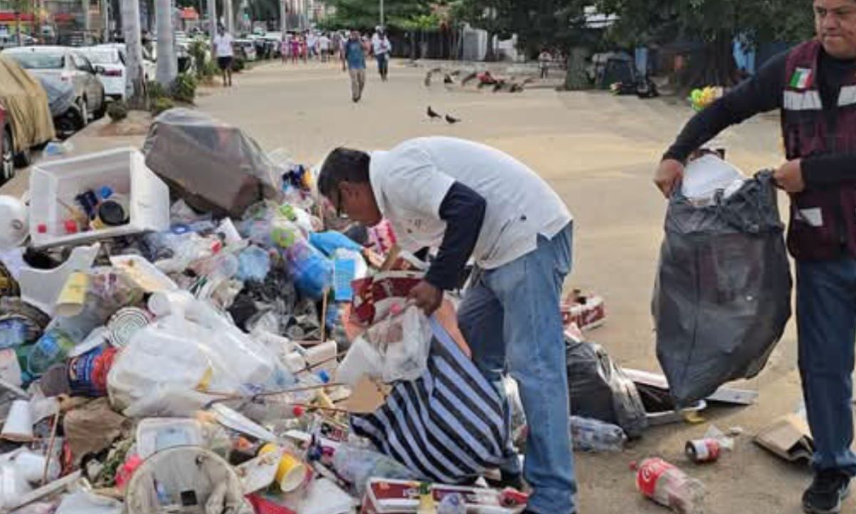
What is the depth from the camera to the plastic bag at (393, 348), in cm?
343.8
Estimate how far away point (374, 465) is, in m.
3.596
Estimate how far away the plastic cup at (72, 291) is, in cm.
462.5
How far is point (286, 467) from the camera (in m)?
3.424
